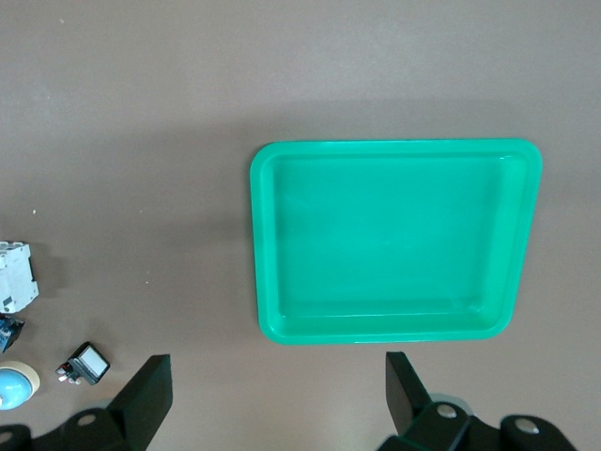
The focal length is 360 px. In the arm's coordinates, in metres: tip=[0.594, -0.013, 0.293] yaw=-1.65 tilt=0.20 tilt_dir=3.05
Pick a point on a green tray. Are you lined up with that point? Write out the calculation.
Green tray: pixel (389, 241)
Spot straight below the gripper: (291, 200)
Offset right in the picture ~ 0.123 m
Offset up in the picture ~ -0.056 m
Picture right, in the arm's axes = (cos(yaw), sin(yaw)) = (cos(-1.65), sin(-1.65)) = (-0.079, -0.997)
Picture up, in the arm's axes = (-sin(yaw), cos(yaw)) = (0.997, -0.079)
Move = offset right * picture right + offset up * picture up = 0.123 * (-0.079, -0.997) + (-0.056) * (0.997, -0.079) = (-0.066, -0.118) m
New position = tip + move = (0.594, -0.013) + (-0.066, -0.118) = (0.528, -0.131) m
Length of the move = sqrt((-0.066)**2 + (-0.118)**2) = 0.135 m
Lined up (within 0.02 m)? 0.135 >= 0.02, so no
